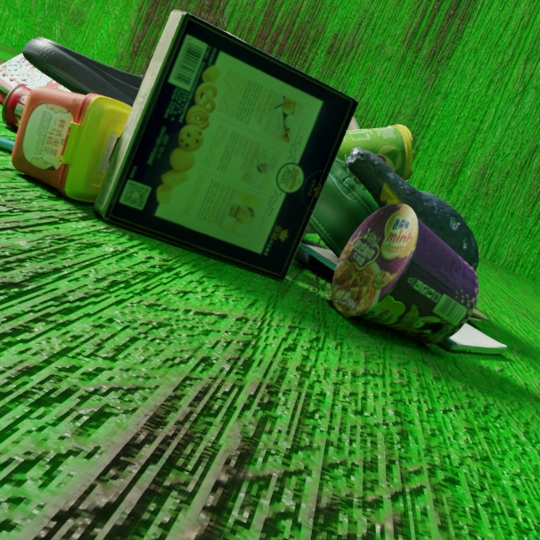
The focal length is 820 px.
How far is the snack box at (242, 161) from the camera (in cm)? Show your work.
Edge pixels: (266, 52), (185, 247)
Physical size ~ 18.4 cm
Apparent size = sqrt((266 - 185)**2 + (247 - 52)**2) = 211 px
Depth = focal length * physical size / apparent size = 820 * 18.4 / 211 = 71.5 cm
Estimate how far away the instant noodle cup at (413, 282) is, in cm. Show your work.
Edge pixels: (352, 234), (454, 334)
Physical size ~ 12.9 cm
Apparent size = sqrt((454 - 352)**2 + (334 - 234)**2) = 143 px
Depth = focal length * physical size / apparent size = 820 * 12.9 / 143 = 74.0 cm
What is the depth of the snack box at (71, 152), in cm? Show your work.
Edge pixels: (103, 96), (65, 196)
Physical size ~ 9.3 cm
Apparent size = sqrt((103 - 65)**2 + (196 - 96)**2) = 107 px
Depth = focal length * physical size / apparent size = 820 * 9.3 / 107 = 71.3 cm
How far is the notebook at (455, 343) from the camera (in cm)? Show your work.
Edge pixels: (298, 248), (498, 353)
Physical size ~ 24.5 cm
Apparent size = sqrt((498 - 298)**2 + (353 - 248)**2) = 226 px
Depth = focal length * physical size / apparent size = 820 * 24.5 / 226 = 88.9 cm
